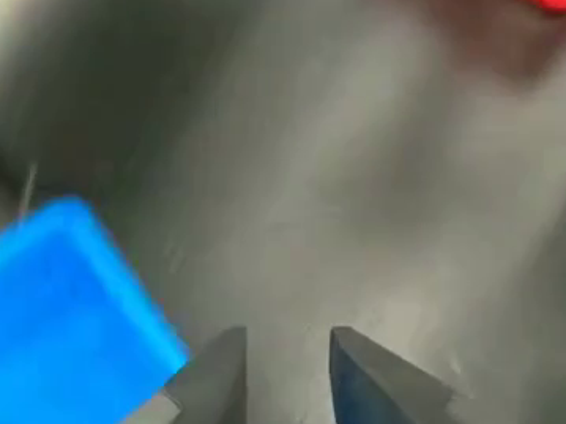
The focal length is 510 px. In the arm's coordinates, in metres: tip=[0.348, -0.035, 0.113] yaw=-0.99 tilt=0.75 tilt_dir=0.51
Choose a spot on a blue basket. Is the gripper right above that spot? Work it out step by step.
Blue basket: at (21, 350)
Where the gripper would land: (256, 406)
Offset right in the image ≈ -0.094 m
Offset up in the image ≈ 0.020 m
Image right, in the arm's axes = (cos(yaw), sin(yaw)) = (cos(-0.99), sin(-0.99)) = (0.549, -0.836)
Image up, in the arm's axes = (-sin(yaw), cos(yaw)) = (0.836, 0.549)
Move = offset right * image right + offset up * image up = -0.094 * (0.549, -0.836) + 0.020 * (0.836, 0.549) = (-0.035, 0.090) m
Target = tip + move = (0.348, -0.035) + (-0.035, 0.090) = (0.313, 0.055) m
Length of the move = sqrt((-0.035)^2 + 0.090^2) = 0.097 m
Lined up (within 0.02 m)? 0.097 >= 0.02, so no
